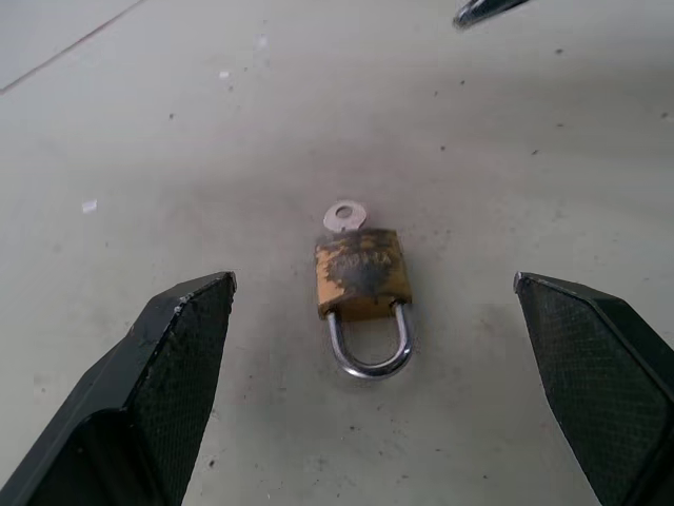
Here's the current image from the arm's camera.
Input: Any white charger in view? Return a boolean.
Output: False
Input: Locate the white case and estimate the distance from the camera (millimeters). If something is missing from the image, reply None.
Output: None
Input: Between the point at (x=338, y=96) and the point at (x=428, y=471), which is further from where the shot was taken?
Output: The point at (x=338, y=96)
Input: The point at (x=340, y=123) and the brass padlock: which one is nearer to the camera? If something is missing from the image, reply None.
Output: The brass padlock
